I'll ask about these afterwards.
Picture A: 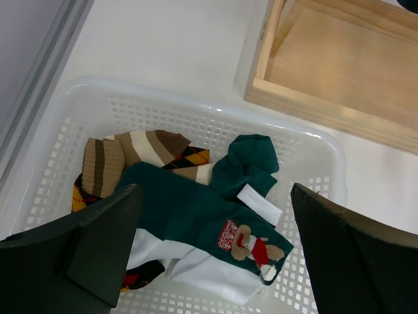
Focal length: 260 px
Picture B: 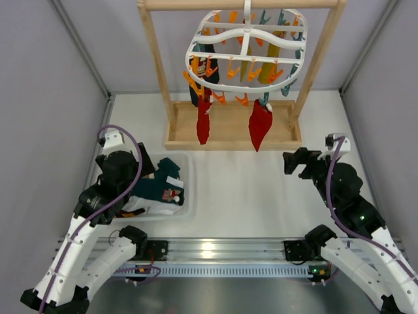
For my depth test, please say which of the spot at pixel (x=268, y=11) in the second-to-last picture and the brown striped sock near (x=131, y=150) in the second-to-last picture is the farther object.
spot at pixel (x=268, y=11) in the second-to-last picture
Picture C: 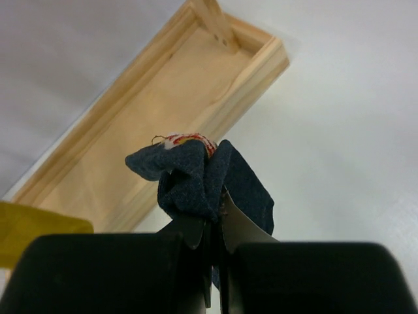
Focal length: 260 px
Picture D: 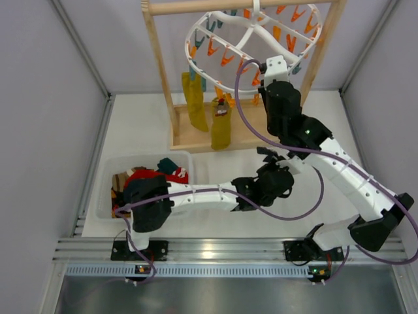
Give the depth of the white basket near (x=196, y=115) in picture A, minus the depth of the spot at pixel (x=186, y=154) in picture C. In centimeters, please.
19.2
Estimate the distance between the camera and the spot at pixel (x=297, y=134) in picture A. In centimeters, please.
31.1
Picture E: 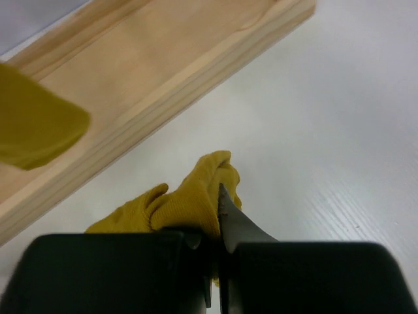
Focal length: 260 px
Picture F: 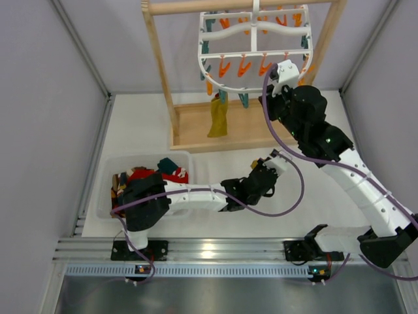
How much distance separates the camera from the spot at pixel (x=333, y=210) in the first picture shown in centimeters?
10.0
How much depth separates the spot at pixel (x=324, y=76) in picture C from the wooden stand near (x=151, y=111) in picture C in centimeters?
13.3
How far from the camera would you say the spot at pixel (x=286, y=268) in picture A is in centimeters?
33.6
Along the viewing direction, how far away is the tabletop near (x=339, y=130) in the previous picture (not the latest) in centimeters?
30.6
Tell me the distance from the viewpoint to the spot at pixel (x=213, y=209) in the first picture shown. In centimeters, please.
33.2
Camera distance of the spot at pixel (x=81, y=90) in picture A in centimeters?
28.7
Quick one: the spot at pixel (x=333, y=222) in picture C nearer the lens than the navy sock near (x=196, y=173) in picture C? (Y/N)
N
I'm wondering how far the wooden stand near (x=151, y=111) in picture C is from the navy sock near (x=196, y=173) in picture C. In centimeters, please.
39.1
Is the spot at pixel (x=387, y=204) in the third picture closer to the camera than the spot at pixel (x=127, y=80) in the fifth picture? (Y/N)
Y
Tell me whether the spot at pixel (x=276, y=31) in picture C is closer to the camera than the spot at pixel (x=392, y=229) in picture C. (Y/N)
N
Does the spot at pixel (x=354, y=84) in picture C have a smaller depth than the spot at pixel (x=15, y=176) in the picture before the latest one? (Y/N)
Y
